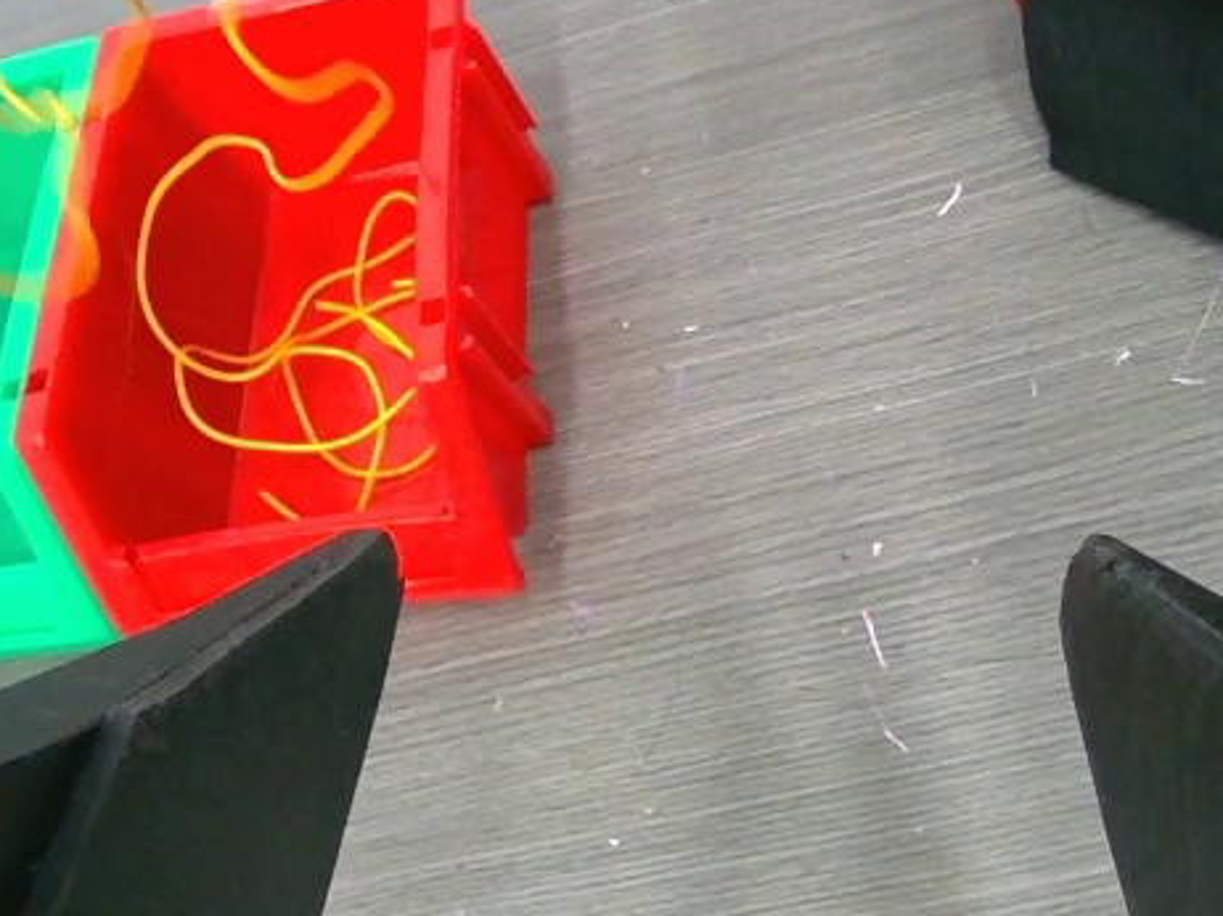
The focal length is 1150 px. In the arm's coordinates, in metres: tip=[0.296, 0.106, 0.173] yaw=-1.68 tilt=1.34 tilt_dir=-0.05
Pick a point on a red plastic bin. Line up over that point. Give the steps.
Red plastic bin: at (168, 501)
Where the gripper would land: (888, 764)
Offset right in the picture ≈ -0.202 m
Offset up in the picture ≈ 0.076 m
Picture right, in the arm's axes = (cos(yaw), sin(yaw)) = (cos(-1.68), sin(-1.68)) = (-0.109, -0.994)
Picture up, in the arm's axes = (-sin(yaw), cos(yaw)) = (0.994, -0.109)
Move = offset right × picture right + offset up × picture up = -0.202 × (-0.109, -0.994) + 0.076 × (0.994, -0.109) = (0.098, 0.193) m
New position = tip + move = (0.296, 0.106) + (0.098, 0.193) = (0.394, 0.299) m
Distance to move = √(0.098² + 0.193²) = 0.216 m
Lined up before the move (within 0.02 m)? 0.216 ≥ 0.02, so no
